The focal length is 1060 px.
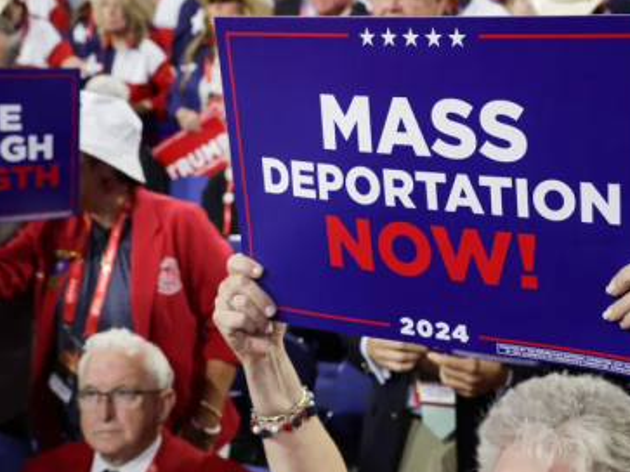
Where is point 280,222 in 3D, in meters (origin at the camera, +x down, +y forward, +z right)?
(-0.02, 1.58, -0.05)

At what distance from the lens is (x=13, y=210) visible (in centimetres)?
290

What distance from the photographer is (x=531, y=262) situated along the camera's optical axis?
1.42 metres

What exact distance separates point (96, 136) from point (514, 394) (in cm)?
172

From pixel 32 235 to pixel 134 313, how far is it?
1.58 ft

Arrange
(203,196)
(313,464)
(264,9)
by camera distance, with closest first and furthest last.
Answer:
(313,464) → (203,196) → (264,9)

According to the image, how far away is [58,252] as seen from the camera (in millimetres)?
3091

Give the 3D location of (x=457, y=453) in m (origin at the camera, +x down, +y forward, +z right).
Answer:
(0.49, 2.36, 0.32)

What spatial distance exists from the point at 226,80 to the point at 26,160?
1.46 meters

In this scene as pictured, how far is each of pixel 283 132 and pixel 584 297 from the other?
0.49 metres

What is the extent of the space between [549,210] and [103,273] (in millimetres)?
1820

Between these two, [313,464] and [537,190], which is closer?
[537,190]

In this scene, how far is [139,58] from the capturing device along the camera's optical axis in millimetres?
6410

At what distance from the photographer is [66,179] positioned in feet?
9.60

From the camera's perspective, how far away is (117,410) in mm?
2664

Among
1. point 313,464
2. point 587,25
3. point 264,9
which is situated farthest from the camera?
point 264,9

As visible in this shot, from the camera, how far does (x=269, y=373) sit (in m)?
1.64

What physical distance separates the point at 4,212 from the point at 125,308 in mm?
417

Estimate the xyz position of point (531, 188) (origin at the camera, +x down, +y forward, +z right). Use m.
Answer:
(-0.06, 1.39, 0.29)

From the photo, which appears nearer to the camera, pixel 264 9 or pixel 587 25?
pixel 587 25

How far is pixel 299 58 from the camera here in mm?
1494

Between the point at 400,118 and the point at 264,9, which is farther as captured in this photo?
the point at 264,9

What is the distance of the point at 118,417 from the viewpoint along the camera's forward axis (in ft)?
8.71
